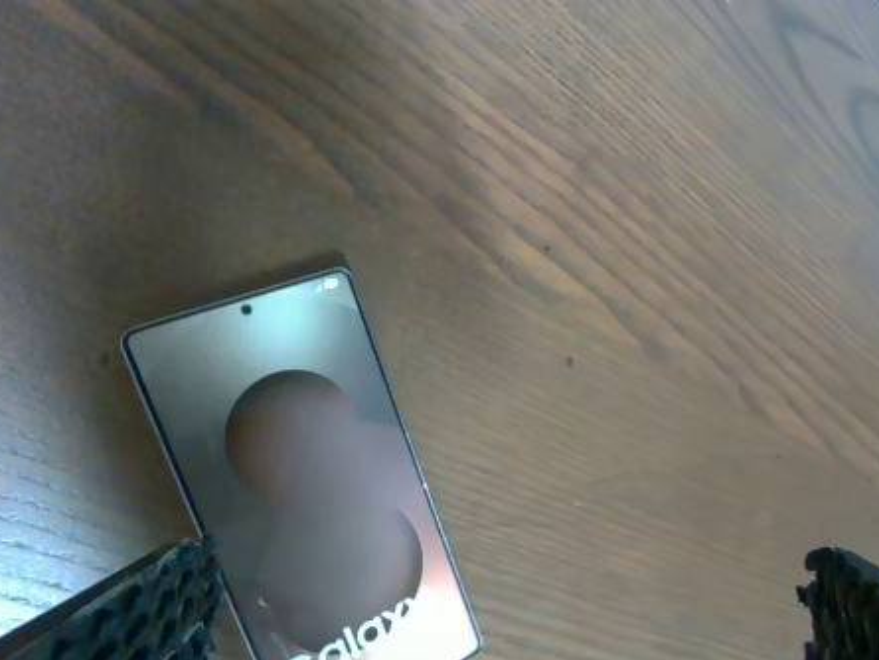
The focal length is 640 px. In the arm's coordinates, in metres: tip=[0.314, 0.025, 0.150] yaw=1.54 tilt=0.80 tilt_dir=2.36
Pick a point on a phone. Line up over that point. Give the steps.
Phone: pixel (257, 368)
Where the gripper would land: (272, 487)
Offset right in the image ≈ -0.006 m
Offset up in the image ≈ 0.041 m
Image right, in the arm's axes = (cos(yaw), sin(yaw)) = (cos(1.54), sin(1.54)) = (0.031, 1.000)
Image up, in the arm's axes = (-sin(yaw), cos(yaw)) = (-1.000, 0.031)
Move = offset right · image right + offset up · image up = -0.006 · (0.031, 1.000) + 0.041 · (-1.000, 0.031) = (-0.041, -0.005) m
Target = tip + move = (0.314, 0.025) + (-0.041, -0.005) = (0.273, 0.020) m
Length of the move = √((-0.041)² + (-0.005)²) = 0.041 m
Lined up to begin with (within 0.02 m)? 0.041 ≥ 0.02, so no
